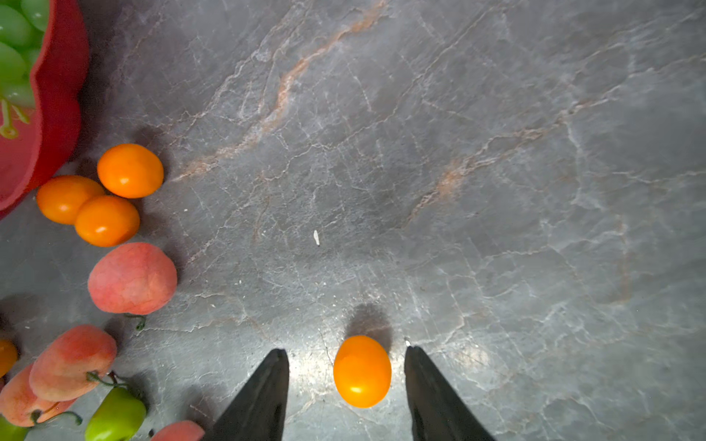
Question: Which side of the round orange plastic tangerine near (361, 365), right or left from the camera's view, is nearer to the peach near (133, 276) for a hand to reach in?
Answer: left

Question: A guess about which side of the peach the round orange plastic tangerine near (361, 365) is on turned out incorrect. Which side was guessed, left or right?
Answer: left

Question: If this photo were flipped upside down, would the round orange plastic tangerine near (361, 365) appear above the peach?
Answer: yes

